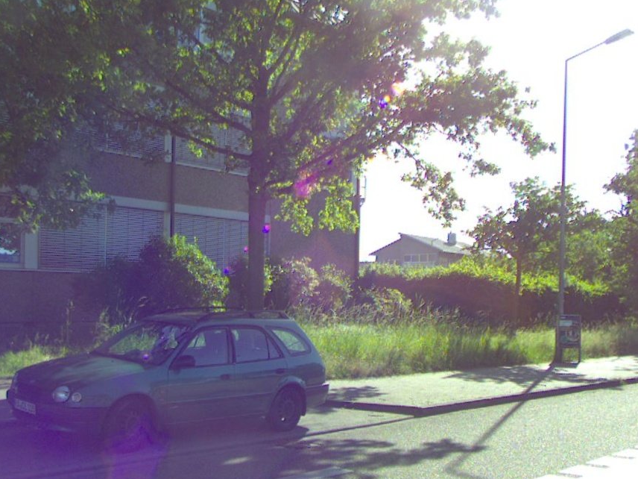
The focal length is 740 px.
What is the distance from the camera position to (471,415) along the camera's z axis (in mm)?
11125

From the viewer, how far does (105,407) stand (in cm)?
713

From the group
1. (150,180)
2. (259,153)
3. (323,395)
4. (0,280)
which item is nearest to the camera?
(323,395)

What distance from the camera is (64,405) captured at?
22.9 feet

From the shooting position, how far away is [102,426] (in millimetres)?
7382

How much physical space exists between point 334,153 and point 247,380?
395 inches

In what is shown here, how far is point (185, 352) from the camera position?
9339 mm

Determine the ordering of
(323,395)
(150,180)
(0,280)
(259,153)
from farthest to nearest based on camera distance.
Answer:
1. (150,180)
2. (0,280)
3. (259,153)
4. (323,395)

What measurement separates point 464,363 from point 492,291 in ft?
37.0

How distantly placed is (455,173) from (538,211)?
6262mm

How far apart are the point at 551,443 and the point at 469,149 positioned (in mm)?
9461

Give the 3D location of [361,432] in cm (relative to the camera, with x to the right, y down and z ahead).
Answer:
(52, 232, 937)

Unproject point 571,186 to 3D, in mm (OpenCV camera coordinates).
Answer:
(7801, -1525, 25694)

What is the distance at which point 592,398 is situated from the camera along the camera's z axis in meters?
13.9

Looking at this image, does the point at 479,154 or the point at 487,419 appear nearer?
the point at 487,419

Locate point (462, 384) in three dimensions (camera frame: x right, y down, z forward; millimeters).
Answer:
(2582, 2583, 14199)

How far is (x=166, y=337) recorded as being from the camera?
375 inches

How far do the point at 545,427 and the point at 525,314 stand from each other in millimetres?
21507

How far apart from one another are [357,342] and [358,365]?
1.22 meters

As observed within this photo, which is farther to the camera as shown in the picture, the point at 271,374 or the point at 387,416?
the point at 387,416

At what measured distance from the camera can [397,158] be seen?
769 inches

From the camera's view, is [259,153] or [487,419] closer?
[487,419]

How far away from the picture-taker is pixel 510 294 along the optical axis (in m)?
30.1
